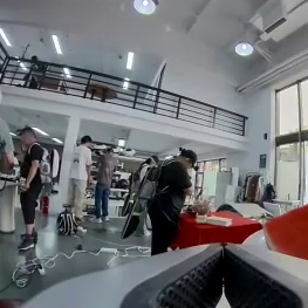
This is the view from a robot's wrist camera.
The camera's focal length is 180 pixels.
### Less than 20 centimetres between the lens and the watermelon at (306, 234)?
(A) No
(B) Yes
(B)

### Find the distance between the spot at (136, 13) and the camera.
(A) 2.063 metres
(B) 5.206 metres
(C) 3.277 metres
(B)

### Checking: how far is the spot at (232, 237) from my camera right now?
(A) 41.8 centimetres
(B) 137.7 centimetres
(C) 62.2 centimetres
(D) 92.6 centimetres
(B)

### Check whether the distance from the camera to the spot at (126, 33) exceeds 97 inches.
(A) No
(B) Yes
(B)

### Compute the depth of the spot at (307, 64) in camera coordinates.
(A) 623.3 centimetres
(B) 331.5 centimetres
(B)

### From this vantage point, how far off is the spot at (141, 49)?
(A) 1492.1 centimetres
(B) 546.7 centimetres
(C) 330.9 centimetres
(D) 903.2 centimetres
(B)

